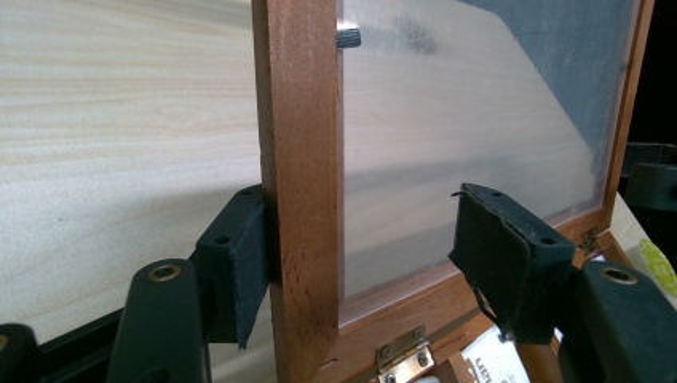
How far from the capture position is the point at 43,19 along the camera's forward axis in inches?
6.31

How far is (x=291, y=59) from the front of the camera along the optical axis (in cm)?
7.4

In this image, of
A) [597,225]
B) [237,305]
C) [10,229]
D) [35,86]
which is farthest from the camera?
[597,225]

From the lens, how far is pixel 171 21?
19.8cm

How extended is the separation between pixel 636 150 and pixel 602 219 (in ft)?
0.177

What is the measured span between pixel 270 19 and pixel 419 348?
11.4 cm

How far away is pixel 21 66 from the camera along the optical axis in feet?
0.480

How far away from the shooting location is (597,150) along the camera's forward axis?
0.743ft

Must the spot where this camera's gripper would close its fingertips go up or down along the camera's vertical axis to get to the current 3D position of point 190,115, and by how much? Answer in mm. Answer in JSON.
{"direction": "up", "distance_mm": 46}

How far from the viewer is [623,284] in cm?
6.1

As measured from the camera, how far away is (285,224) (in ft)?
0.263

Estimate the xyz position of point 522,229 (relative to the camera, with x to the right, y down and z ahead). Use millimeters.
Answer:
(40, 8, 75)

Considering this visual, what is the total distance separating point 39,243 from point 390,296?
126 mm

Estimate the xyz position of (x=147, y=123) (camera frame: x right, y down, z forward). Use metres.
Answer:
(-0.090, -0.032, 0.163)

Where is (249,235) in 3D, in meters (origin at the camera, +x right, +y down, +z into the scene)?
(-0.019, 0.009, 0.075)

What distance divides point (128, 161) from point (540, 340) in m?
0.162

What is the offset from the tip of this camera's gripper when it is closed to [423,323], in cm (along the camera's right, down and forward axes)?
(2.2, 4.2, 1.6)

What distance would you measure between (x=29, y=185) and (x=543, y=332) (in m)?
0.172

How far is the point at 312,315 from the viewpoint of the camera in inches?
3.44

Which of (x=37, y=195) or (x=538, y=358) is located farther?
(x=538, y=358)

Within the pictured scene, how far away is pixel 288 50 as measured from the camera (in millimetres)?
74

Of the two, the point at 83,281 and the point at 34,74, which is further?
the point at 34,74

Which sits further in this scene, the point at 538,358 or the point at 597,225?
the point at 597,225

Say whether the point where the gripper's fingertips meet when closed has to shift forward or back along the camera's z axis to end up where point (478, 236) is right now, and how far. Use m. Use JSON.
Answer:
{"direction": "back", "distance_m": 0.025}

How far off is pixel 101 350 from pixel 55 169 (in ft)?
0.354

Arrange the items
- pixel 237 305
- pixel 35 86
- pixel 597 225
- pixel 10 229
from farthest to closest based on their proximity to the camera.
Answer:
1. pixel 597 225
2. pixel 35 86
3. pixel 10 229
4. pixel 237 305

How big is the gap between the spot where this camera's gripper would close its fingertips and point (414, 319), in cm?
4.7
